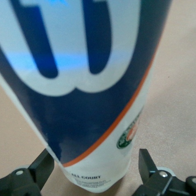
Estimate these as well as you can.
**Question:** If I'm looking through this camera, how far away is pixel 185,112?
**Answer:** 0.231m.

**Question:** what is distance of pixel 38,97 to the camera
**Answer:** 0.076m.

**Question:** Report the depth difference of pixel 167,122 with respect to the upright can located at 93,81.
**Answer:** 0.151m.

